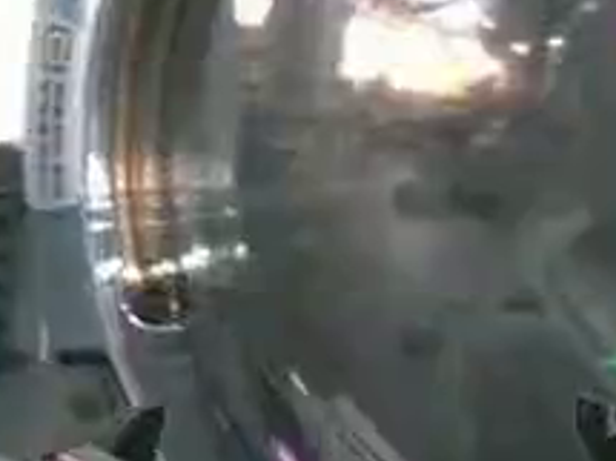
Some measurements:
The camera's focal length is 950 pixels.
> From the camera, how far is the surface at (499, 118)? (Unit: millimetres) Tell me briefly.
The surface at (499, 118) is at a depth of 409 millimetres.
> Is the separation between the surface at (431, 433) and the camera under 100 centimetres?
Yes
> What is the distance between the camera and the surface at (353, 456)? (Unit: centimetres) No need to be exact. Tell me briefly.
The camera is separated from the surface at (353, 456) by 43 centimetres.
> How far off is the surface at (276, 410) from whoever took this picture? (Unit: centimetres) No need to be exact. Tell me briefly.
Relative to the camera, the surface at (276, 410) sits at a depth of 44 centimetres.
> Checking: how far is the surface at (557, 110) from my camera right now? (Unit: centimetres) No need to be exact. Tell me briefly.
Looking through the camera, the surface at (557, 110) is about 40 centimetres away.
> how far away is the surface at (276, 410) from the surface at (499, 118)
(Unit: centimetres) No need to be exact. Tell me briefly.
Going straight from the surface at (499, 118) to the surface at (276, 410) covers 17 centimetres.
